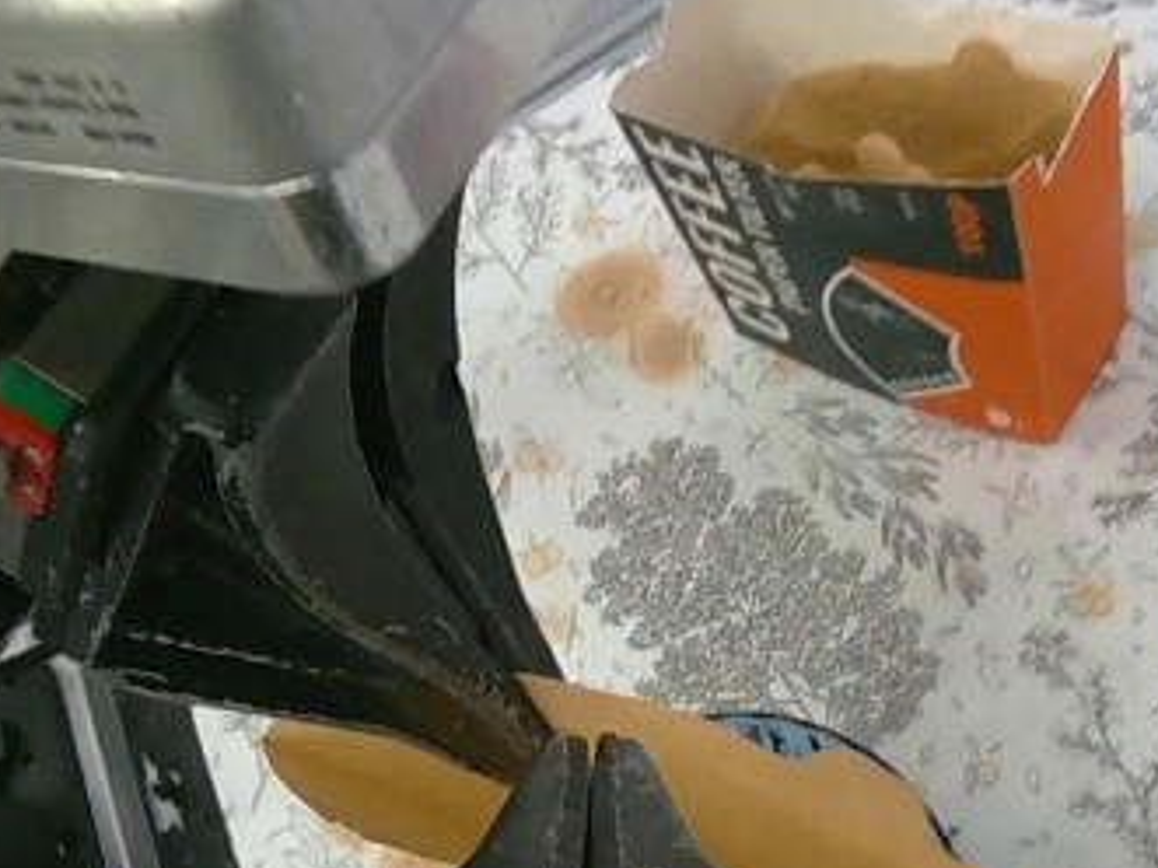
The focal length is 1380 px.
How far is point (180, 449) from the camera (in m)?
0.14
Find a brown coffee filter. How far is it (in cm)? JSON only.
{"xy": [974, 113], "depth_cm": 40.0}
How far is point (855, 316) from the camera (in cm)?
44.3
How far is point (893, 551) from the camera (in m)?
0.46
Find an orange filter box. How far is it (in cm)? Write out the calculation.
Location: (963, 302)
Edges: (645, 166), (1122, 242)
Size in pixels = √((1122 - 645)² + (242 - 166)²) = 483 px
True size ≈ 14.9 cm
Depth = focal length × true size / size in pixels = 1380 × 14.9 / 483 = 42.6 cm
